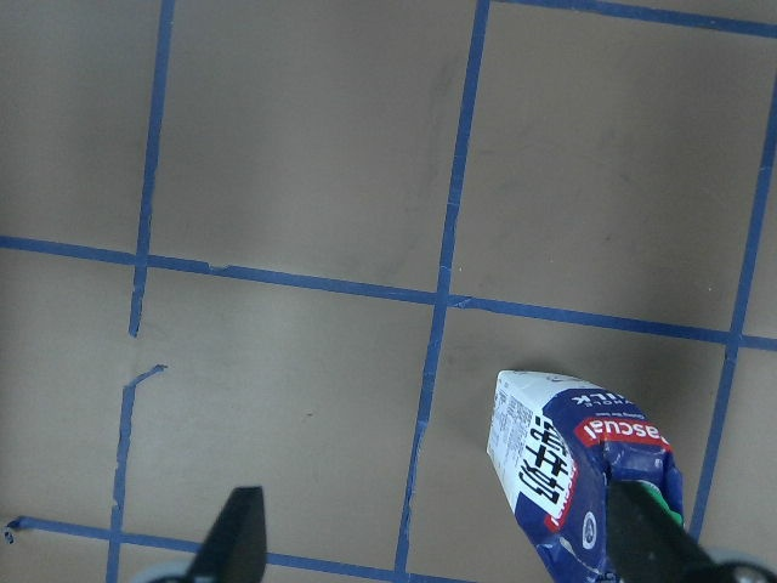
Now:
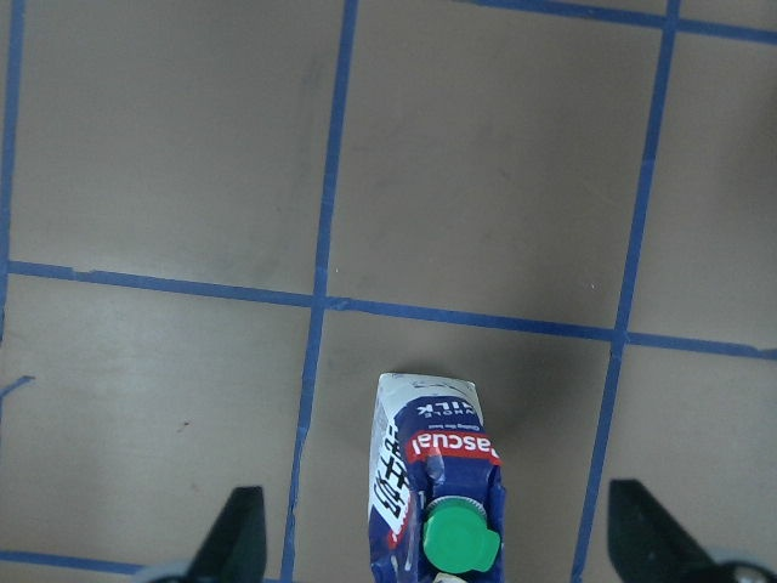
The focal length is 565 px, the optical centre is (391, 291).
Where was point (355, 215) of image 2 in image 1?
[479, 216]
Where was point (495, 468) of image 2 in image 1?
[668, 454]
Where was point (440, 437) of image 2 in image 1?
[611, 424]
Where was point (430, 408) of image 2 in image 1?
[587, 399]
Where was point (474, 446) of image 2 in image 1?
[644, 433]
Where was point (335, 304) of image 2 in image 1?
[458, 302]
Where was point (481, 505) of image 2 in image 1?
[658, 488]
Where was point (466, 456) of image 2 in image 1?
[639, 441]
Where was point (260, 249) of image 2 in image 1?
[387, 248]
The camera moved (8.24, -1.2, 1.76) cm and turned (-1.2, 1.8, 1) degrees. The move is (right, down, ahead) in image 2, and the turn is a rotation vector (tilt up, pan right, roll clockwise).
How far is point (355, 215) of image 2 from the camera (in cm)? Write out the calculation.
Same point in image 1: (479, 216)
Lens distortion: small
Corrected for the turn = (479, 216) rotated by (1.2, -1.8, -1) degrees = (460, 203)
Disparity in x = 460 − 355 = 105 px
Pixels from centre = 460 − 391 = 69 px
Depth = (focal length × move right − pixels from centre × move ahead) / disparity = (565 × 8.24 − 69 × 1.76) / 105 = (4655.6 − 121.44) / 105 = 4534.16 / 105 = 43.2 cm
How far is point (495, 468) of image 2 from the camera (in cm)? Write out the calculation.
Same point in image 1: (668, 454)
Lens distortion: small
Corrected for the turn = (668, 454) rotated by (1.2, -1.8, -1) degrees = (647, 434)
Disparity in x = 647 − 495 = 152 px
Pixels from centre = 647 − 391 = 256 px
Depth = (focal length × move right − pixels from centre × move ahead) / disparity = (565 × 8.24 − 256 × 1.76) / 152 = (4655.6 − 450.56) / 152 = 4205.04 / 152 = 27.7 cm
